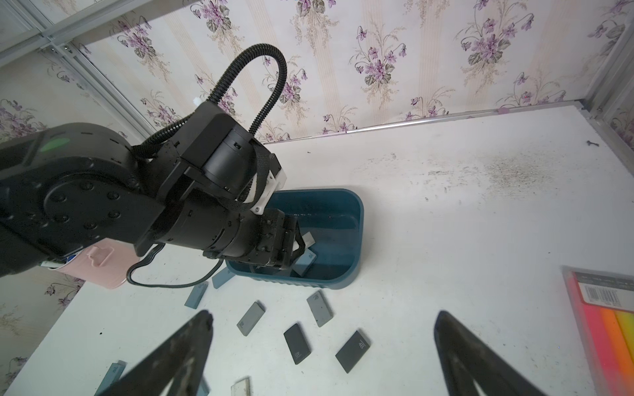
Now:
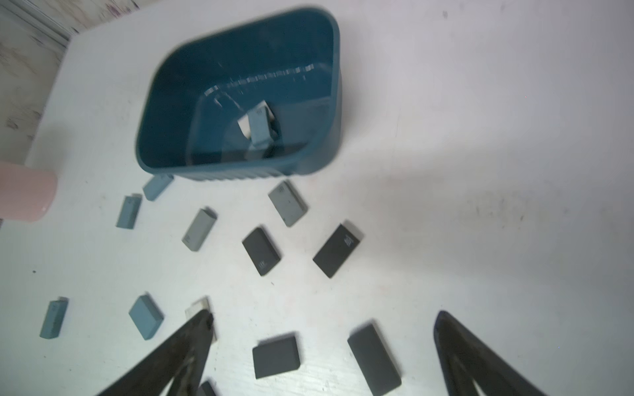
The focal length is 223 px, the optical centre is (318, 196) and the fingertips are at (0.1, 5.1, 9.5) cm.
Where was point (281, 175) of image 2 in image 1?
[317, 286]
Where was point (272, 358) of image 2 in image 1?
out of view
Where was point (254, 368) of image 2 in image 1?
out of view
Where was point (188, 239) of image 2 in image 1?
[242, 324]
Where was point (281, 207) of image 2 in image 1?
[315, 310]
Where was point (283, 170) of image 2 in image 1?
[320, 285]
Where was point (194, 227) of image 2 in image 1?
[248, 316]
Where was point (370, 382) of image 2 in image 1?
out of view
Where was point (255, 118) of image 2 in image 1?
[301, 242]
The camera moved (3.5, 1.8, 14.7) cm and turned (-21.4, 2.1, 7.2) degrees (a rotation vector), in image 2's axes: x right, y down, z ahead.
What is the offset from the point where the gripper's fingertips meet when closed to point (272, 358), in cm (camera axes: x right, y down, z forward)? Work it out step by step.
Same point in image 1: out of view, so can't triangulate
Depth ≈ 21.4 cm
Right of the camera ≈ -4.5 cm
Down from the camera ≈ 14.5 cm
Offset = (right, down, depth) - fingertips = (-4.5, 14.5, 21.4) - (0.1, 5.1, 9.5) = (-4.6, 9.4, 11.9) cm
Is that point where the fingertips would close? no
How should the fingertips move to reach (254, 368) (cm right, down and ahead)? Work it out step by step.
Same point in image 1: out of view, so can't triangulate
Depth ≈ 21.5 cm
Right of the camera ≈ -6.2 cm
Down from the camera ≈ 15.5 cm
Offset = (right, down, depth) - fingertips = (-6.2, 15.5, 21.5) - (0.1, 5.1, 9.5) = (-6.3, 10.4, 12.0) cm
Is that point where the fingertips would close? no
